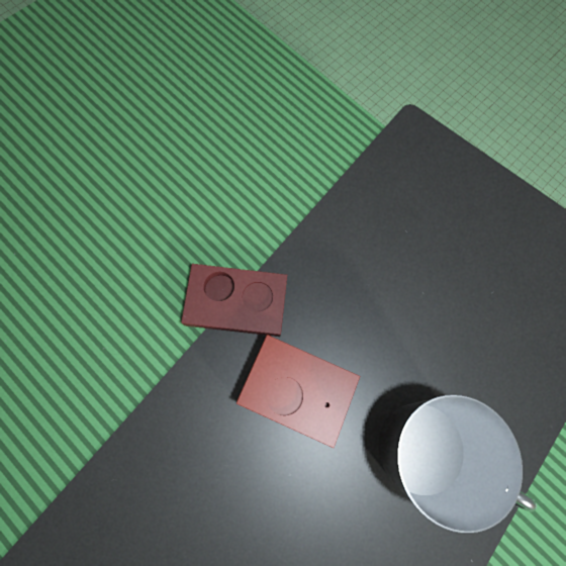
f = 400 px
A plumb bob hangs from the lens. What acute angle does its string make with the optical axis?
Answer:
16°
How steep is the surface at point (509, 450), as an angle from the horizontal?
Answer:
85°
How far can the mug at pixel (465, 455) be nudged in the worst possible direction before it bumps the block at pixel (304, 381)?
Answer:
0.04 m
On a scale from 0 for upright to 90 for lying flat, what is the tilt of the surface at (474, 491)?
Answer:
6°
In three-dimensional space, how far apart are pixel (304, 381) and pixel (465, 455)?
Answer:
0.17 m
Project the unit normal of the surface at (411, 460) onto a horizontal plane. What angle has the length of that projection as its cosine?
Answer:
90°
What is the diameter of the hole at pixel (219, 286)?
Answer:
0.03 m
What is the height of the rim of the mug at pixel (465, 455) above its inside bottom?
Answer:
0.08 m
